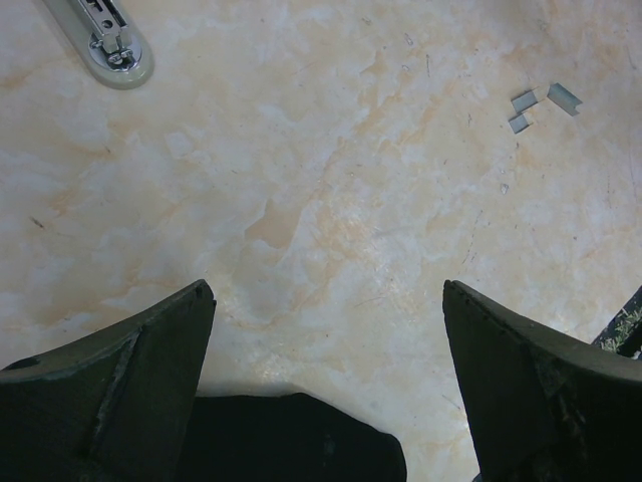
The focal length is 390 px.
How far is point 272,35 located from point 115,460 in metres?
0.270

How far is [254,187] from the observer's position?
26.0cm

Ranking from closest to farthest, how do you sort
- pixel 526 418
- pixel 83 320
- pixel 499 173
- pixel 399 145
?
pixel 526 418
pixel 83 320
pixel 399 145
pixel 499 173

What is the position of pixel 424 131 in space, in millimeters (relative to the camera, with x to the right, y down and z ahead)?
(78, -88, 310)

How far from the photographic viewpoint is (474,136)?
32.7 centimetres

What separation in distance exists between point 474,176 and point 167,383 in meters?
0.288

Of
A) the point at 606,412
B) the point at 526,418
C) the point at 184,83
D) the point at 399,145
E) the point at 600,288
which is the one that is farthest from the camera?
the point at 600,288

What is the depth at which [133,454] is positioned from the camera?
9.0cm

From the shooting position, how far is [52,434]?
0.065 meters

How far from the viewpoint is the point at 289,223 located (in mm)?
265

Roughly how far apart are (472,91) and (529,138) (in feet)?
0.225

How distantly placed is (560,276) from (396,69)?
0.749 feet

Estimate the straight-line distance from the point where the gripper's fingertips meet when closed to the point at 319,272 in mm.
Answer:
121

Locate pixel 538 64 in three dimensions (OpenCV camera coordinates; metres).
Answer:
(0.197, -0.164, 0.360)

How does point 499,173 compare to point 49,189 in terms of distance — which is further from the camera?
point 499,173

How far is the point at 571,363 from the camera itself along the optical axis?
0.237 ft

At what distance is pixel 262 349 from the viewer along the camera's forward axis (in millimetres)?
252

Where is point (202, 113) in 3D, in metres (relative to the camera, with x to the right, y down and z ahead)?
(-0.080, -0.083, 0.253)

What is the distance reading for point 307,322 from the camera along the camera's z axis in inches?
10.38

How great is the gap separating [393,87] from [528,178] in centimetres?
14.6

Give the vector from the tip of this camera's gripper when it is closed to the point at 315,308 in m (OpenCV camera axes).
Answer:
(-0.008, 0.026, 0.117)

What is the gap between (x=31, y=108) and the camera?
220 mm

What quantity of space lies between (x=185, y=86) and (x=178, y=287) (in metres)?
0.128

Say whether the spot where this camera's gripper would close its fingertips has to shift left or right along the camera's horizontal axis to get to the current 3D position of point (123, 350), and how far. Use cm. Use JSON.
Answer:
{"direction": "left", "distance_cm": 4.6}

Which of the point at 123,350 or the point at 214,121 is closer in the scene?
the point at 123,350

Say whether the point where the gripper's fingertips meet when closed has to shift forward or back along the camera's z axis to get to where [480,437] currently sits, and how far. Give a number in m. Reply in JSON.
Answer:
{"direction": "back", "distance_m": 0.037}

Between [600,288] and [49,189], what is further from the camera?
[600,288]
